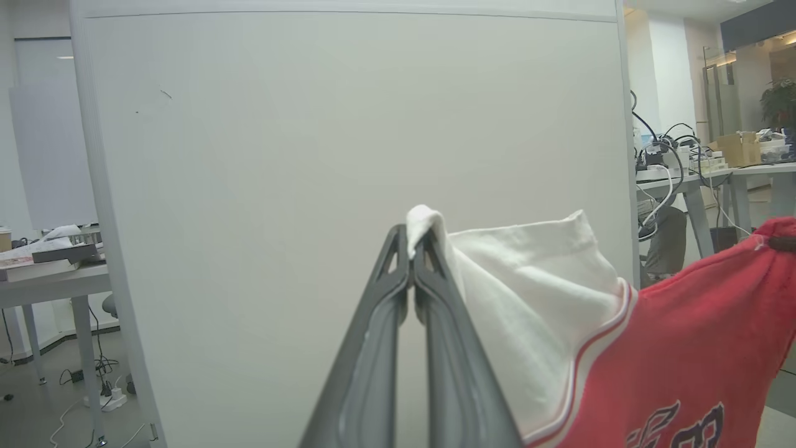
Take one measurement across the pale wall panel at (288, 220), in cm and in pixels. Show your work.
Actual size ≈ 103.9 cm
Edge pixels: (101, 226), (632, 209)
Size in pixels = √((632 - 101)² + (226 - 209)²) = 531 px
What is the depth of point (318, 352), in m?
0.611
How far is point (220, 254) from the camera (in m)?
0.555
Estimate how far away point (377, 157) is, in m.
0.550
